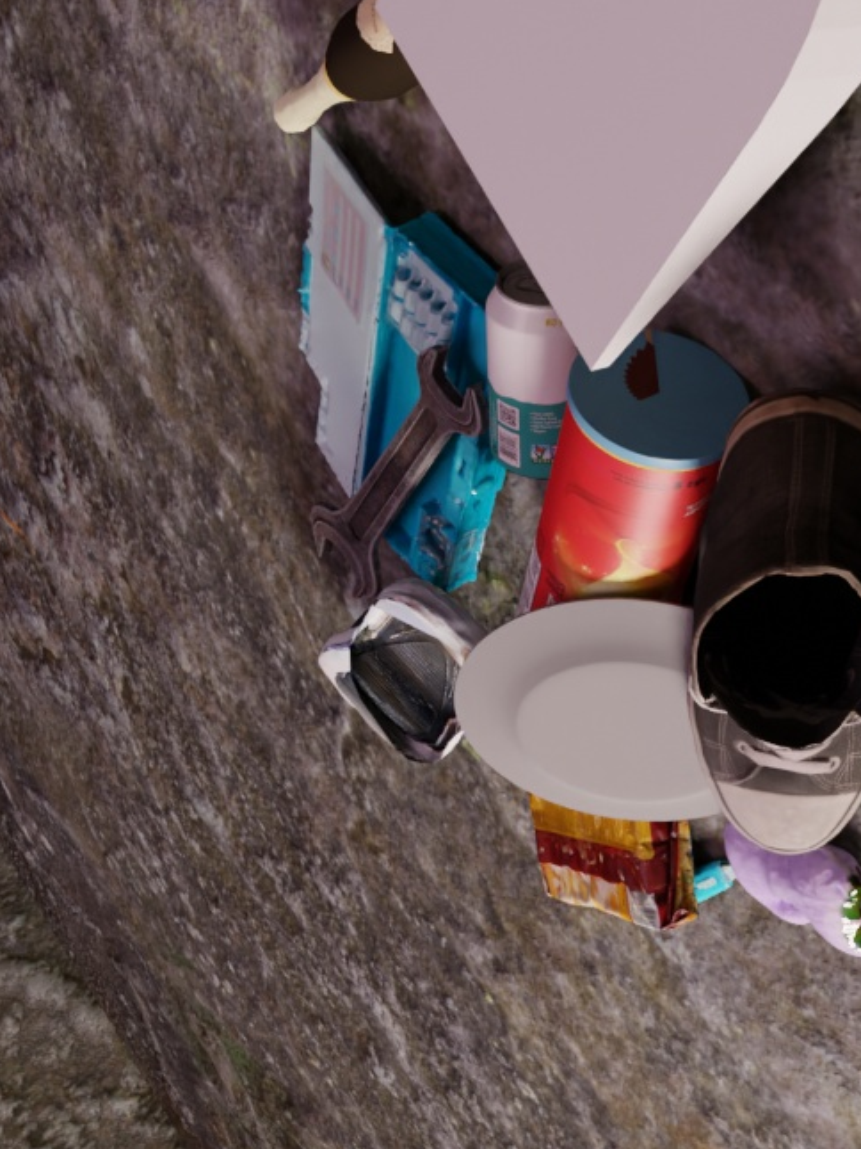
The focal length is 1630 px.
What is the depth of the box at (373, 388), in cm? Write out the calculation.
Edge pixels: (315, 131), (455, 590)
Real size across the line of sight ≈ 27.0 cm
Size in pixels = sqrt((455 - 315)^2 + (590 - 131)^2) = 480 px
Distance = focal length * real size / size in pixels = 1630 * 27.0 / 480 = 91.7 cm
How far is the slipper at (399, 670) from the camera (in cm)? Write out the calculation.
Edge pixels: (335, 634), (450, 754)
Real size across the line of sight ≈ 10.3 cm
Size in pixels = sqrt((450 - 335)^2 + (754 - 634)^2) = 166 px
Distance = focal length * real size / size in pixels = 1630 * 10.3 / 166 = 101.1 cm
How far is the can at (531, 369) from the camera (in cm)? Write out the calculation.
Edge pixels: (523, 261), (531, 478)
Real size across the line of sight ≈ 10.5 cm
Size in pixels = sqrt((531 - 523)^2 + (478 - 261)^2) = 217 px
Distance = focal length * real size / size in pixels = 1630 * 10.5 / 217 = 78.9 cm
